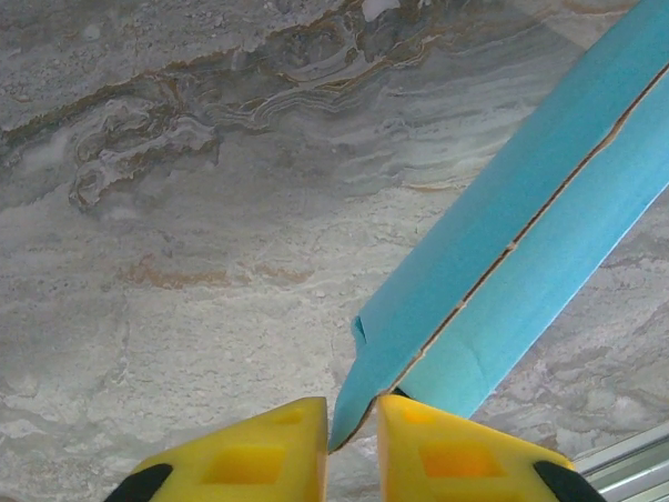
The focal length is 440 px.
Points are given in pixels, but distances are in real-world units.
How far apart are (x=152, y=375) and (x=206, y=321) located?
51 mm

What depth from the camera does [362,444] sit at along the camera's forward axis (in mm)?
261

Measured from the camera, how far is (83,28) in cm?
27.8

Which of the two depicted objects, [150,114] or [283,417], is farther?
[150,114]

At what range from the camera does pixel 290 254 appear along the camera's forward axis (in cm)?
26.6

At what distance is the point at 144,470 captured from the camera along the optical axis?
63mm

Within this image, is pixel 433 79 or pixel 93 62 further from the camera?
pixel 93 62

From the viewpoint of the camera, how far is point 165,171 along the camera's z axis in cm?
27.4

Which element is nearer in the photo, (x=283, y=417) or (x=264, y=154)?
(x=283, y=417)

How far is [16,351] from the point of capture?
289 mm

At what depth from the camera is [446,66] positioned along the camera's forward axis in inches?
9.93

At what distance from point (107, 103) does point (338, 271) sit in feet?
0.59

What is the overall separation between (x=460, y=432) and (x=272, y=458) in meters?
0.03

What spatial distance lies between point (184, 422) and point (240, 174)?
6.30 inches

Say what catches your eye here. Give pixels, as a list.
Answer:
- box (537,244)

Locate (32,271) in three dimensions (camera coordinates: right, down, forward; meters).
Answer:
(-0.198, 0.013, 0.286)

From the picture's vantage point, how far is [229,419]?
10.71 inches

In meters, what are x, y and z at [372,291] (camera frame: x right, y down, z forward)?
(0.023, 0.024, 0.260)
